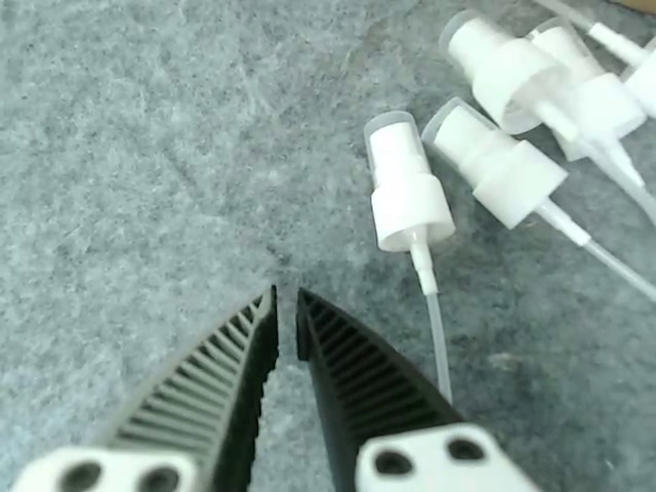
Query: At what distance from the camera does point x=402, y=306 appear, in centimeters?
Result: 14.2
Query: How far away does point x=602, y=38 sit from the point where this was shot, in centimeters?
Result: 14.0
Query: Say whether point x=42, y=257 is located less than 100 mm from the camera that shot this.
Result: No.
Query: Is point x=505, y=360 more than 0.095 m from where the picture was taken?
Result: Yes.
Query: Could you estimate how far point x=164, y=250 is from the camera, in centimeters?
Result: 15.5
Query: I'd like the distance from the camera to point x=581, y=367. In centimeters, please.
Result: 13.2
